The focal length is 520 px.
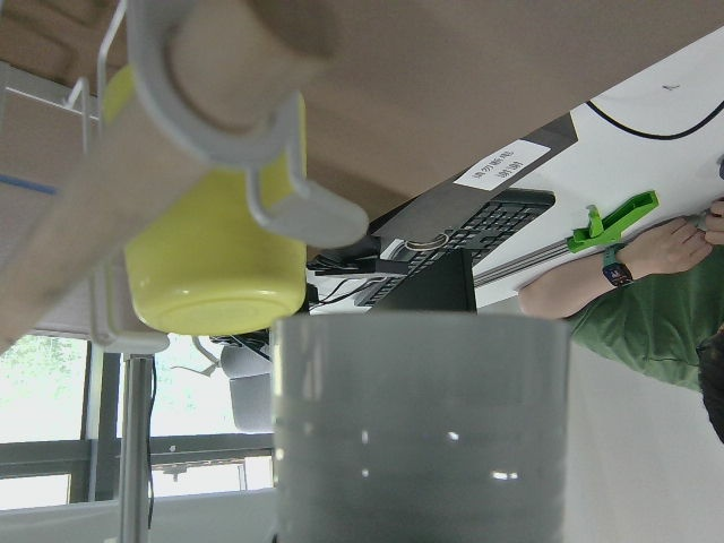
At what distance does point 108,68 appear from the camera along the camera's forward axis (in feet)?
0.919

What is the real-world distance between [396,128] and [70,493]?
2075 millimetres

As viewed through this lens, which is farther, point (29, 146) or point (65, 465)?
point (65, 465)

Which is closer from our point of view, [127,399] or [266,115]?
[266,115]

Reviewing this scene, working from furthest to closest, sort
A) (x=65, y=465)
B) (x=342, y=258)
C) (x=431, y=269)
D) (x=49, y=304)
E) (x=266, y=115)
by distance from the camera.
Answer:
(x=65, y=465) → (x=342, y=258) → (x=431, y=269) → (x=49, y=304) → (x=266, y=115)

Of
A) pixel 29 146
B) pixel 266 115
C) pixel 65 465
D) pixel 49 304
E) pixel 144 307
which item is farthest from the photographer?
pixel 65 465

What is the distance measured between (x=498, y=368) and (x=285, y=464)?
42 millimetres

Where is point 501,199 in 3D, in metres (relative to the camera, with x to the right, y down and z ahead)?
(0.175, -0.089, 0.662)

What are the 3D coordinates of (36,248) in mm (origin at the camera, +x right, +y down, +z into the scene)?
(-56, -4, 90)

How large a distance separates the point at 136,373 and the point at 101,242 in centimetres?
74.6

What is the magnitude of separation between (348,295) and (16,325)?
86.4 centimetres

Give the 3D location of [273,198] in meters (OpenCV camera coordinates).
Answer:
(-0.021, -0.017, 0.124)

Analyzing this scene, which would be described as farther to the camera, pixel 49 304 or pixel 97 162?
pixel 49 304

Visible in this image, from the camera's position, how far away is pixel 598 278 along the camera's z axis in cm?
91.0

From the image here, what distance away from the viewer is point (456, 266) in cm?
48.9

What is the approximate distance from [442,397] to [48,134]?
33.4cm

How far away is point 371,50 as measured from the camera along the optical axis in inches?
11.36

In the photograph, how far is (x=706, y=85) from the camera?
518 millimetres

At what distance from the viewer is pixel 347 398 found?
0.280 ft

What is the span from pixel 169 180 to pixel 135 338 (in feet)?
0.544

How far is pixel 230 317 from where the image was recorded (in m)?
0.180

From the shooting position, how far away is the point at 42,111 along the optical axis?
303 mm

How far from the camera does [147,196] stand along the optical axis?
7.1 cm
